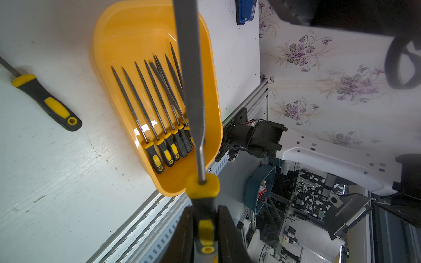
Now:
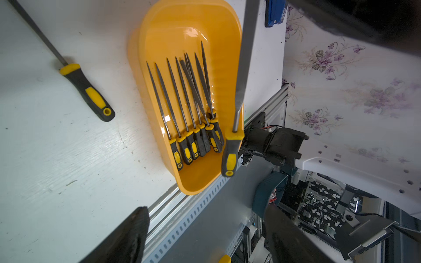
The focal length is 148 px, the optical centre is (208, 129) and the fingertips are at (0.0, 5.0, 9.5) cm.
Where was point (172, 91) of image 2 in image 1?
[145, 95]
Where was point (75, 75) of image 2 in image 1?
[30, 85]
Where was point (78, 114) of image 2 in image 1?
[40, 126]
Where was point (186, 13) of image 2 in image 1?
[149, 15]
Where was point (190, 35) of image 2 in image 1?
[158, 37]
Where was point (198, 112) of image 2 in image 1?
[175, 113]
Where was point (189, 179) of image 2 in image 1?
[171, 181]
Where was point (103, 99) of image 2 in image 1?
[66, 108]
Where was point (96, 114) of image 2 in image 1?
[60, 124]
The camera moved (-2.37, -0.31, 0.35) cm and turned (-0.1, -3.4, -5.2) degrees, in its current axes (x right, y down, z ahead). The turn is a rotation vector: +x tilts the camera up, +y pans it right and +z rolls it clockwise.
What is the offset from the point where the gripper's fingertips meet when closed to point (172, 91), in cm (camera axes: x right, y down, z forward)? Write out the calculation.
In image 1: (145, 95)
Lens distortion: small
With the camera's turn undone = (145, 95) rotated by (0.1, 3.4, 5.2) degrees = (158, 90)
Shift in x = 158 - 172 = -14 px
Pixels from centre = 158 - 208 = -50 px
Depth = (focal length × move right - pixels from centre × move ahead) / shift = (148 × (-2.37) - (-50) × 0.35) / (-14) = (-350.76 - (-17.5)) / (-14) = -333.26 / (-14) = 23.8 cm
Right of the camera ≈ -5.7 cm
Down from the camera ≈ -5.7 cm
Offset = (right, down, depth) - fingertips = (-5.7, -5.7, 23.8) - (0.0, 5.0, 9.5) = (-5.7, -10.7, 14.3) cm
Would closing now pinch that exact spot? no
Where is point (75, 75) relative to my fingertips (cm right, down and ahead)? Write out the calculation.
In image 1: (30, 85)
Lens distortion: small
With the camera's turn undone = (30, 85) rotated by (0.1, 3.4, 5.2) degrees = (54, 73)
Shift in x = 54 - 75 = -21 px
Pixels from centre = 54 - 208 = -154 px
Depth = (focal length × move right - pixels from centre × move ahead) / shift = (148 × (-2.37) - (-154) × 0.35) / (-21) = (-350.76 - (-53.9)) / (-21) = -296.86 / (-21) = 14.1 cm
Right of the camera ≈ -12.7 cm
Down from the camera ≈ -4.9 cm
Offset = (right, down, depth) - fingertips = (-12.7, -4.9, 14.1) - (0.0, 5.0, 9.5) = (-12.7, -9.9, 4.6) cm
Would closing now pinch that exact spot? no
